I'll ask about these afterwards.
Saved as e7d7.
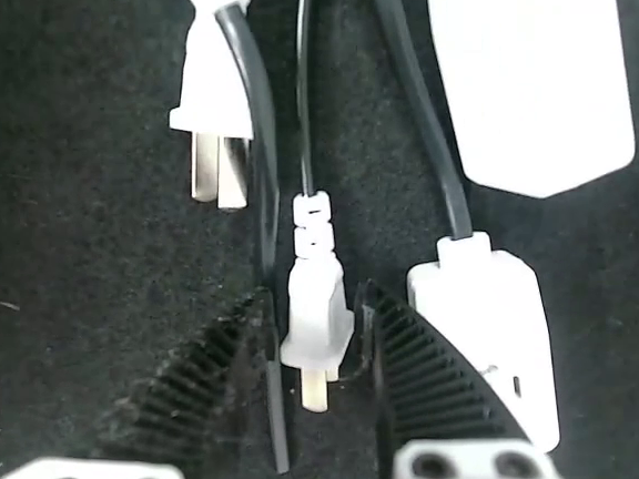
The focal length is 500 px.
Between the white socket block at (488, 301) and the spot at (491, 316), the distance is 4 mm.
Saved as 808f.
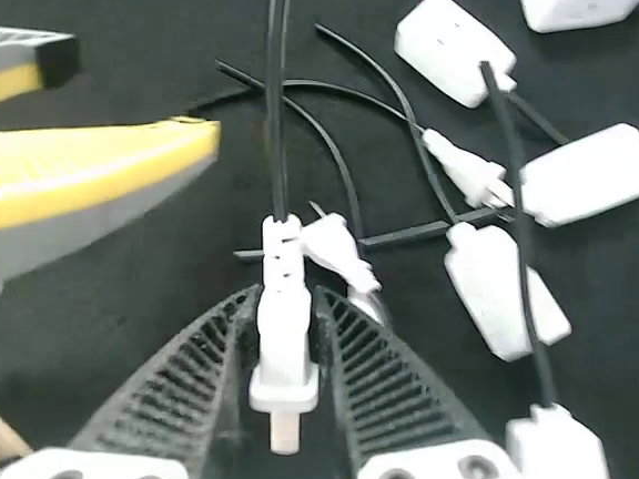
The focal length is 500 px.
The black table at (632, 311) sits 223 mm from the camera.
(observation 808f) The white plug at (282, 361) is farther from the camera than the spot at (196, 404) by 27 mm.
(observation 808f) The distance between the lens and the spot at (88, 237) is 109 mm.
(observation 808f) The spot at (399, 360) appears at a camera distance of 101 mm.
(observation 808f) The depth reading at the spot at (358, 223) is 238 mm.
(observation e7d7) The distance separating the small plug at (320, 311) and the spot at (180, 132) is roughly 53 mm.
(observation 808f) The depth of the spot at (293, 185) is 245 mm.
